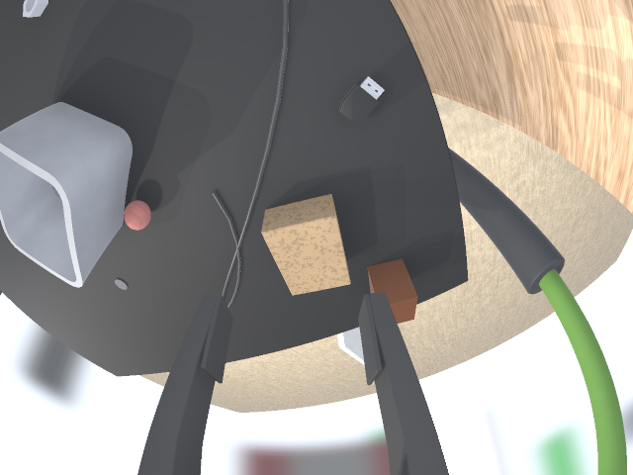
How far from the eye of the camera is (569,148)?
0.906ft

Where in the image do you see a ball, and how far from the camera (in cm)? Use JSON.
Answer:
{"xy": [137, 215], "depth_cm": 16.6}

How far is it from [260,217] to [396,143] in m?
0.123

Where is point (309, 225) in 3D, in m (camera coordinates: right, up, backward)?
(-0.005, 0.009, -0.173)

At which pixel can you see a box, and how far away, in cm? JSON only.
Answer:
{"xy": [307, 244], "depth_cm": 18.4}

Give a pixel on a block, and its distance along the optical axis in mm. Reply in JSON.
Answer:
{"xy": [395, 288], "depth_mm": 222}

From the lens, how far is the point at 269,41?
0.384 ft

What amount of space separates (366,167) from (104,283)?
357 mm

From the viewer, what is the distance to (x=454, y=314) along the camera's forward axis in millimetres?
2077

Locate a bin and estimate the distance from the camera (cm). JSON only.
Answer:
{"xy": [81, 183], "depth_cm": 9.9}

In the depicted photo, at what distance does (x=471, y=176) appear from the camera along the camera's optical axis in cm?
46.9

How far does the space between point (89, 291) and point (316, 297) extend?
350 millimetres

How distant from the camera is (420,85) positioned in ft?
0.455

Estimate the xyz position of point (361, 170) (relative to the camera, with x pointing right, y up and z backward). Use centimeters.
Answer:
(3.4, 5.1, -18.1)

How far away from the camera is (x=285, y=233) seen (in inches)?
6.92

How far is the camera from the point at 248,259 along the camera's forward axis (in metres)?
0.233

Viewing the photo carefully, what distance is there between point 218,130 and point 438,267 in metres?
0.261

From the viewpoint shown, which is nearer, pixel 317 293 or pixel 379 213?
pixel 379 213

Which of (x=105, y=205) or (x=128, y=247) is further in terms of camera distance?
(x=128, y=247)

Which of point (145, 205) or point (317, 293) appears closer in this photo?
point (145, 205)

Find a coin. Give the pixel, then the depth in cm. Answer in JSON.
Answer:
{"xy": [121, 284], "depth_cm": 24.8}

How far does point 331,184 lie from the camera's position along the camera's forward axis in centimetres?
18.8
